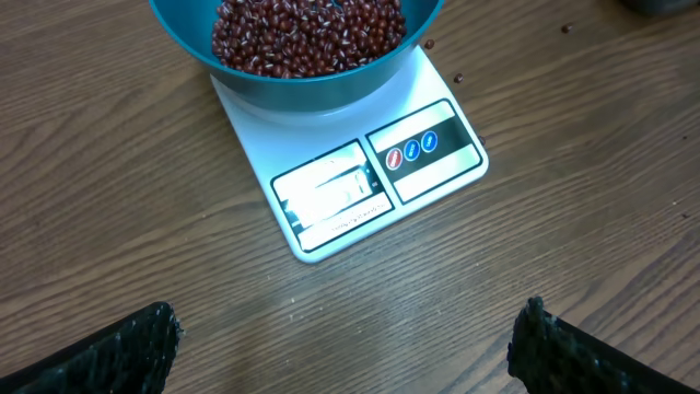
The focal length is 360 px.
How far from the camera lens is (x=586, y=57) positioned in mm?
296

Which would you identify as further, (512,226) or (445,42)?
(445,42)

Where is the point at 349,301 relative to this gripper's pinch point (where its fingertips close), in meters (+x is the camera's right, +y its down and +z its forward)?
(0.000, 0.035, 0.143)

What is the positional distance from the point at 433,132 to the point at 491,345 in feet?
0.48

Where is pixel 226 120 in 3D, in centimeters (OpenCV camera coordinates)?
(-9.6, -6.0, 27.5)

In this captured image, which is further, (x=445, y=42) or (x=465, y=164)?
(x=445, y=42)

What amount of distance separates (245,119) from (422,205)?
13.8cm

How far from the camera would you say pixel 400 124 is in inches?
9.90

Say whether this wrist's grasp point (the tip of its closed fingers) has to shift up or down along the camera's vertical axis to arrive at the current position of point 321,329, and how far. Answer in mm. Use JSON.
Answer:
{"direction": "down", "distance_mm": 53}

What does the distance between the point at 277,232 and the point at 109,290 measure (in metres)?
0.12

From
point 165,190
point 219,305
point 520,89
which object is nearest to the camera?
point 219,305

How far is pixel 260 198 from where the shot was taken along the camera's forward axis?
0.26m

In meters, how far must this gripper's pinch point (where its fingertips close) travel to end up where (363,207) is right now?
0.15

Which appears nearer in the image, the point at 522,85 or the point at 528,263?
the point at 528,263

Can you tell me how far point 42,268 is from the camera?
0.793 ft

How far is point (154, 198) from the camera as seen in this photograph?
257mm

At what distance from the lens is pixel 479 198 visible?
0.851 feet

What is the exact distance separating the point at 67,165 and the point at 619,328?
0.41 metres

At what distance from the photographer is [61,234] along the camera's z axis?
249 mm

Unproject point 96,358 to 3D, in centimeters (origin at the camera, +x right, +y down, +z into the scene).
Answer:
(-4.9, 3.1, 6.8)

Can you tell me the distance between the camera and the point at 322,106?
8.38 inches

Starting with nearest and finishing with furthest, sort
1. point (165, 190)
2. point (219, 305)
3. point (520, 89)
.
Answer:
point (219, 305)
point (165, 190)
point (520, 89)

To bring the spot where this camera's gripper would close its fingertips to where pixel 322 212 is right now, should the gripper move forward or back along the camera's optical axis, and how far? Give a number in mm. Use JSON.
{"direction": "forward", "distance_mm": 142}

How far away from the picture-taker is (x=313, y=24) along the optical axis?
0.23m

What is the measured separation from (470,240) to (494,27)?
7.40 inches

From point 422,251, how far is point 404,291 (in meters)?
0.03

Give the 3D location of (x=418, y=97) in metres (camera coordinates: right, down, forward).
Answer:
(0.049, -0.072, 0.257)
